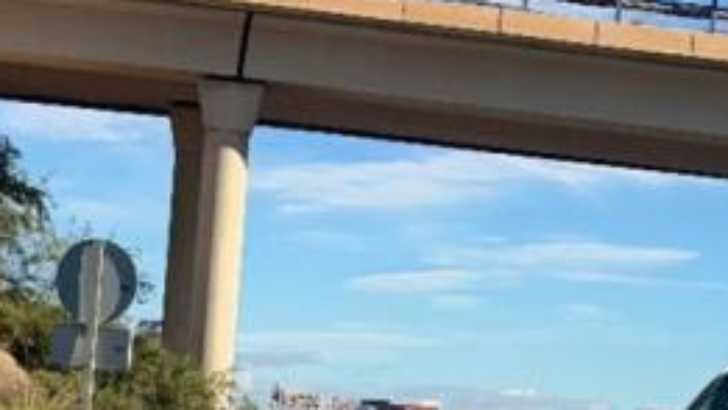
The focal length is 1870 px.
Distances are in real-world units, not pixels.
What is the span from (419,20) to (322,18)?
2.00 meters

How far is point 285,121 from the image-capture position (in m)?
43.5

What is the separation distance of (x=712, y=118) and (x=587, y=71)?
282 centimetres

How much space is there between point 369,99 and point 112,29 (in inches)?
219

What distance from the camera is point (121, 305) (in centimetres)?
1912

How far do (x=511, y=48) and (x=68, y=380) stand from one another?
53.1 ft

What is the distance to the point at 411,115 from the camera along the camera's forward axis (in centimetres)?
4216

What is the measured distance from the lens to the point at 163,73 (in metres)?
39.3

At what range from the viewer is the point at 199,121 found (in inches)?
1697

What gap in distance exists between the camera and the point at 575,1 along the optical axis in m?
39.3

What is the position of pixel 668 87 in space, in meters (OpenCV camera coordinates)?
(6.29, -2.42, 39.01)

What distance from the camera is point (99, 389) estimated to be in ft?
88.5

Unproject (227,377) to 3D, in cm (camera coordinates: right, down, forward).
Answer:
(-239, 303, 3254)

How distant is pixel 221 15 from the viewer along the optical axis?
126 feet

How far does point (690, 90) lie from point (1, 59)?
1439 cm

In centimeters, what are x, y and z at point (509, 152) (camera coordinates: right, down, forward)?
(346, -126, 4478)

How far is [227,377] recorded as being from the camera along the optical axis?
107ft
